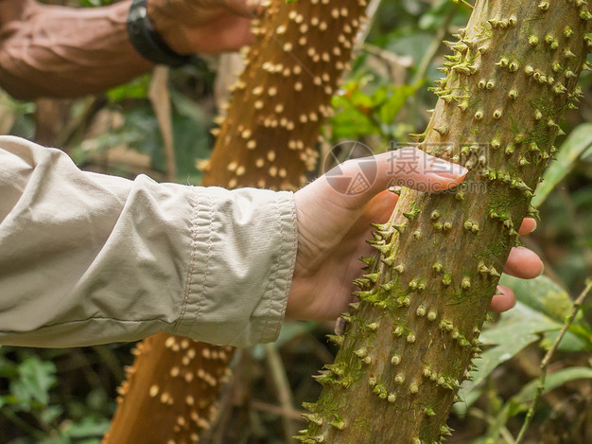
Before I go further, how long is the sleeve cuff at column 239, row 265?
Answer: 11.3 cm.
